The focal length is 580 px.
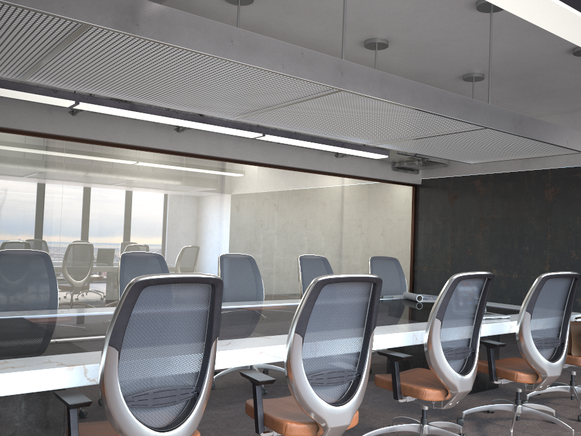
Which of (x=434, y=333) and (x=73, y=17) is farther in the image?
(x=434, y=333)

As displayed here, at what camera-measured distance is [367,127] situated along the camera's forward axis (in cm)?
502

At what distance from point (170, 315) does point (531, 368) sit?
2905 millimetres

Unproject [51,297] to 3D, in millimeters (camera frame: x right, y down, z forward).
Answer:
(-1809, 604, 4426)

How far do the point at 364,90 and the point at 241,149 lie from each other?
4567mm

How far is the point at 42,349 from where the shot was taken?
276 centimetres

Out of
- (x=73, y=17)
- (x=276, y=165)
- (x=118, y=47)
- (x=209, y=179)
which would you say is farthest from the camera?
(x=276, y=165)

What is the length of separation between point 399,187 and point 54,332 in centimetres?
798

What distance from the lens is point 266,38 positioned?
11.1ft

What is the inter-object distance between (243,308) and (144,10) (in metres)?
2.53

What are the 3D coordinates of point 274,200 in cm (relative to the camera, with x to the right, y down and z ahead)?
(-24, -27, 874)

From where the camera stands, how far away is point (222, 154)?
318 inches

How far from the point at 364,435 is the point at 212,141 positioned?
5229 millimetres

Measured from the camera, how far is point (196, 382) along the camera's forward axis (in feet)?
7.97

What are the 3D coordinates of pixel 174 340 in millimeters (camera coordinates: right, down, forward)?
(-473, 501, 2371)

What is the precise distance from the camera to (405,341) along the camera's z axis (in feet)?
11.9

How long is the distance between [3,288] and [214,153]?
4.13 metres

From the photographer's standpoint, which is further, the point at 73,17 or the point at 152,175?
the point at 152,175

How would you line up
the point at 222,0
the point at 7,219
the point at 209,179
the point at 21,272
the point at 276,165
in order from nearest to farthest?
1. the point at 21,272
2. the point at 222,0
3. the point at 7,219
4. the point at 209,179
5. the point at 276,165

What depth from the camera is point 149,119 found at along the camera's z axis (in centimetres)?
572

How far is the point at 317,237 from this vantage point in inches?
364

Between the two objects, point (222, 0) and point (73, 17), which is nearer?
point (73, 17)

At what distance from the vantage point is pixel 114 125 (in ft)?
23.5
